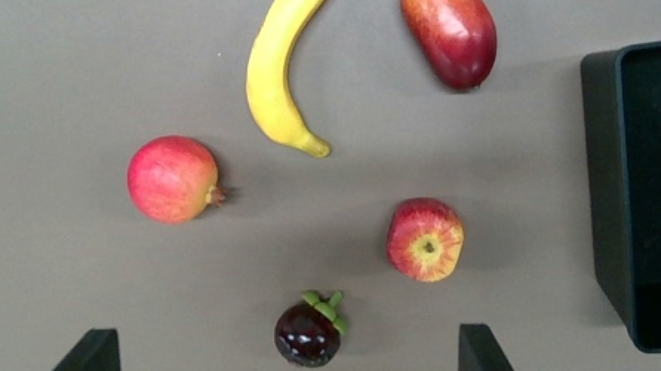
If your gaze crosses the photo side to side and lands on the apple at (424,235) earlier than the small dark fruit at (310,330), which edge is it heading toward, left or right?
left
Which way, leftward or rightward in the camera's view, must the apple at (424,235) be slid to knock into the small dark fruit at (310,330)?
leftward
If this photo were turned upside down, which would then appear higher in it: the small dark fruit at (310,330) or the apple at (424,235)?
the small dark fruit
